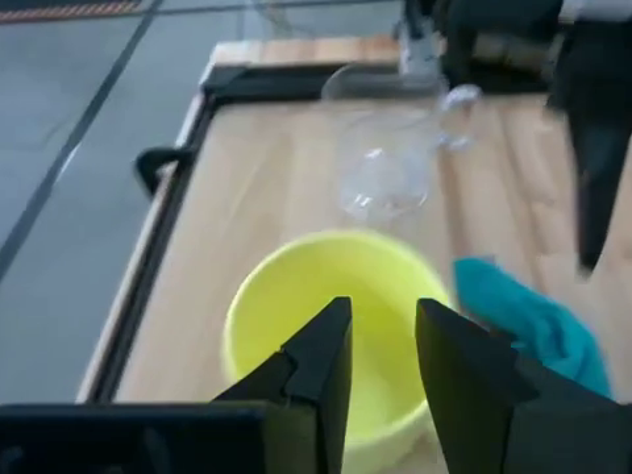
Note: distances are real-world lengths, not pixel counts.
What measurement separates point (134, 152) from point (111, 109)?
40.1cm

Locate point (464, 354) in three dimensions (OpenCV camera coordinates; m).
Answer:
(0.025, 0.020, 0.071)

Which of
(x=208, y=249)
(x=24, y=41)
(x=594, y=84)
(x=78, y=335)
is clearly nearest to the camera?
(x=594, y=84)

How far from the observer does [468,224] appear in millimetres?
470

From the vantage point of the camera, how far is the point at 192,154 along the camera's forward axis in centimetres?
55.1

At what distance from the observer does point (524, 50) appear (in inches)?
6.46

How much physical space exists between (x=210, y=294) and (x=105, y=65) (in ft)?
8.67

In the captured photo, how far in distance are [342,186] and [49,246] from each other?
170.8cm

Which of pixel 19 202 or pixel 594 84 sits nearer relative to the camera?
pixel 594 84

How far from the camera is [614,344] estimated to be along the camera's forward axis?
14.42 inches

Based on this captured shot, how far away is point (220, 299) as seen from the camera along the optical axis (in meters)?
0.28

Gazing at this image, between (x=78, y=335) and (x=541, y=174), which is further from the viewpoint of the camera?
(x=78, y=335)

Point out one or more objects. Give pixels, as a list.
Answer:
- clear glass cup [381,157]

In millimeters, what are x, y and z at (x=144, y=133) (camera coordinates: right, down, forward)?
(-793, -480, 2039)

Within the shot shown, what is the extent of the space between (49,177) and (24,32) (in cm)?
155.5

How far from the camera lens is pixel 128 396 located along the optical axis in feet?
0.80

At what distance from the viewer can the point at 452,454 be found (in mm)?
78

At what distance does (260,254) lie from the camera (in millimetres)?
295
